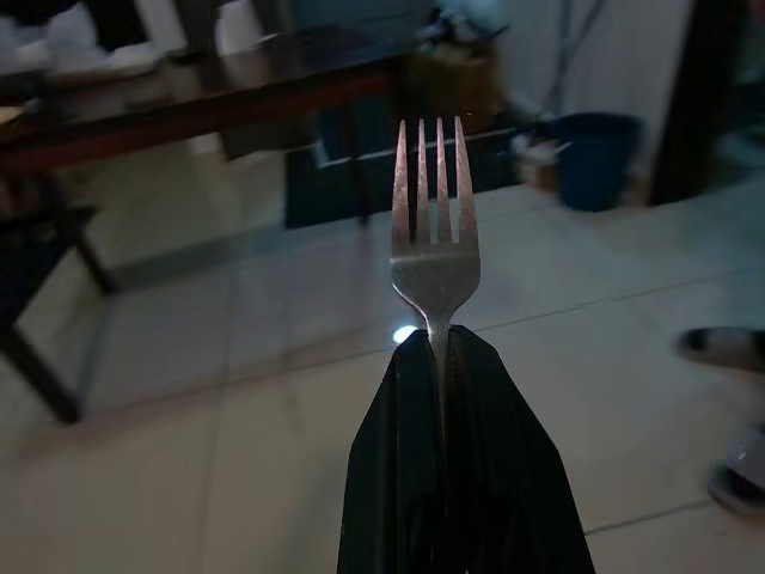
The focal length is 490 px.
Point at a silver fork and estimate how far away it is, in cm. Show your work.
Location: (436, 268)
Opposite edges: (393, 272), (480, 265)
Apparent size = sqrt((480 - 393)^2 + (272 - 265)^2) = 87 px
True size ≈ 2.2 cm
Depth = focal length * true size / apparent size = 490 * 2.2 / 87 = 12.4 cm
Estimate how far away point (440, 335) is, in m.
0.099
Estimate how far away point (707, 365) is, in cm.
108.7
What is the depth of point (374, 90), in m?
0.926
